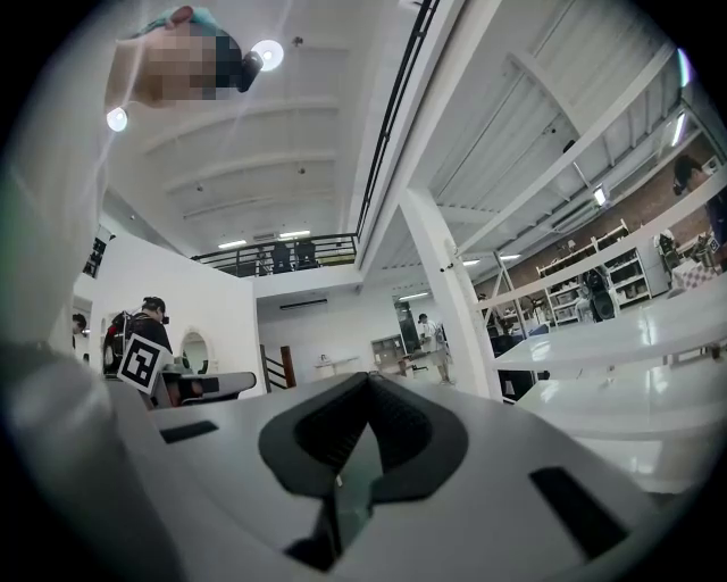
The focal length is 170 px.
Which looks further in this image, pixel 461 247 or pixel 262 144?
pixel 262 144

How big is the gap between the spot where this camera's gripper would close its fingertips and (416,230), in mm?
1562

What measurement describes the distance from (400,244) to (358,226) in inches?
59.00

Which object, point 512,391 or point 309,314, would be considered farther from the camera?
point 309,314

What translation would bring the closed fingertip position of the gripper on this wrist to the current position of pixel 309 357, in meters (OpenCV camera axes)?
(-1.549, 1.785, 4.224)

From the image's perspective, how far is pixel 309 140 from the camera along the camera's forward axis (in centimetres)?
351.5

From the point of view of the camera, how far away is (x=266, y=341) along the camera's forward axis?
4.173 metres

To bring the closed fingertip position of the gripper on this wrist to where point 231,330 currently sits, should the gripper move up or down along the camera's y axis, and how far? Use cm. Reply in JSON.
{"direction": "down", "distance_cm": 39.5}

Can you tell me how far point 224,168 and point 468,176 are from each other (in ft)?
19.361

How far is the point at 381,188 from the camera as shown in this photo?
1801 mm

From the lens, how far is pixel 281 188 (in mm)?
4779

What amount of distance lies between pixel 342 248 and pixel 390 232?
2.246 m

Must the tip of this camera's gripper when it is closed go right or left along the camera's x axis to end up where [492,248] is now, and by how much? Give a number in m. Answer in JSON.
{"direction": "right", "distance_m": 1.115}

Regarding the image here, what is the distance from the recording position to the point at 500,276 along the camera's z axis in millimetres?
1290

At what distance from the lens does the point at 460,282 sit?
1.206 m

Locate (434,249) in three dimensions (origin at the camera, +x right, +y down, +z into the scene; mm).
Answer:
(531, -316, 1281)

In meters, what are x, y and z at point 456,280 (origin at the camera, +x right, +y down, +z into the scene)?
(0.678, -0.072, 1.221)

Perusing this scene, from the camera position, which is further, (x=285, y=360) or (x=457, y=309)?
(x=285, y=360)

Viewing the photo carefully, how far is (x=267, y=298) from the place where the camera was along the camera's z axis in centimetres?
345.7

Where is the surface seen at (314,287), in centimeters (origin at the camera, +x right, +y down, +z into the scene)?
(-113.4, -5.5, 357.2)

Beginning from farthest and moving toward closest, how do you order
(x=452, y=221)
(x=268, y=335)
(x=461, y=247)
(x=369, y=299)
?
(x=369, y=299)
(x=268, y=335)
(x=452, y=221)
(x=461, y=247)

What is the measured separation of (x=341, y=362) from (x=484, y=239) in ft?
14.260

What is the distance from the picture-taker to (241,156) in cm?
327.9

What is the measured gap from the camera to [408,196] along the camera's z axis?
148.3 cm

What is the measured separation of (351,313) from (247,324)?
10.994 feet

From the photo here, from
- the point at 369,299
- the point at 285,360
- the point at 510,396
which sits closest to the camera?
the point at 510,396

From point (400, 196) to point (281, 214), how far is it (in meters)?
5.856
